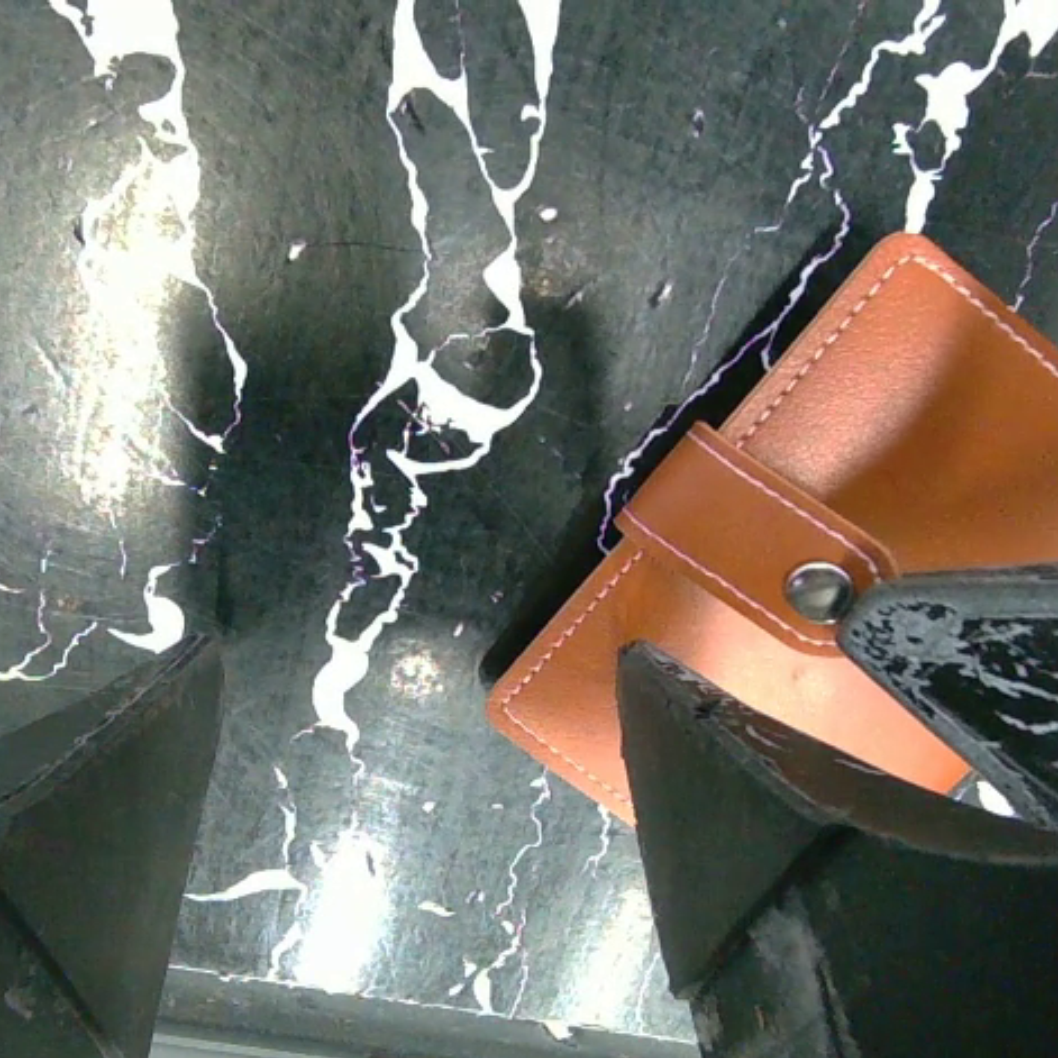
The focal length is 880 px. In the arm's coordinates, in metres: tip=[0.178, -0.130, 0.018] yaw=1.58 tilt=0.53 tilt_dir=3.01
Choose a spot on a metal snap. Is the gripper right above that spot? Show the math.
Metal snap: at (818, 585)
Where the gripper would land: (410, 632)
Offset right in the picture: about 0.058 m
Offset up in the picture: about 0.020 m
Picture right, in the arm's axes = (cos(yaw), sin(yaw)) = (cos(1.58), sin(1.58)) = (-0.009, 1.000)
Picture up, in the arm's axes = (-sin(yaw), cos(yaw)) = (-1.000, -0.009)
Move = offset right * picture right + offset up * picture up = 0.058 * (-0.009, 1.000) + 0.020 * (-1.000, -0.009) = (-0.021, 0.058) m
New position = tip + move = (0.178, -0.130) + (-0.021, 0.058) = (0.157, -0.072) m
Distance to move = sqrt((-0.021)^2 + 0.058^2) = 0.062 m
Lined up (within 0.02 m)? 0.062 >= 0.02, so no
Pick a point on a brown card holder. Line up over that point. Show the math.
Brown card holder: at (924, 436)
Where the gripper would land: (410, 632)
Offset right in the picture: about 0.078 m
Offset up in the picture: about 0.040 m
Picture right, in the arm's axes = (cos(yaw), sin(yaw)) = (cos(1.58), sin(1.58)) = (-0.009, 1.000)
Picture up, in the arm's axes = (-sin(yaw), cos(yaw)) = (-1.000, -0.009)
Move = offset right * picture right + offset up * picture up = 0.078 * (-0.009, 1.000) + 0.040 * (-1.000, -0.009) = (-0.041, 0.078) m
New position = tip + move = (0.178, -0.130) + (-0.041, 0.078) = (0.137, -0.052) m
Distance to move = sqrt((-0.041)^2 + 0.078^2) = 0.088 m
Lined up before the move (within 0.02 m)? 0.088 >= 0.02, so no
